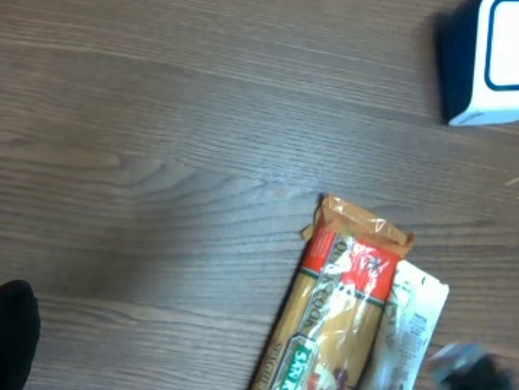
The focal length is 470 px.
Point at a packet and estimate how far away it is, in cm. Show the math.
Pixel: (310, 367)
Opposite edges: (289, 297), (375, 331)
Size in pixels = sqrt((375 - 289)^2 + (331 - 297)^2) = 92 px
Actual size ≈ 8.2 cm
Depth = focal length * actual size / size in pixels = 470 * 8.2 / 92 = 41.9 cm
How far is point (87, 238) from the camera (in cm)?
40.3
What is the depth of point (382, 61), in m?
0.481
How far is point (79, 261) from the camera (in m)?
0.399
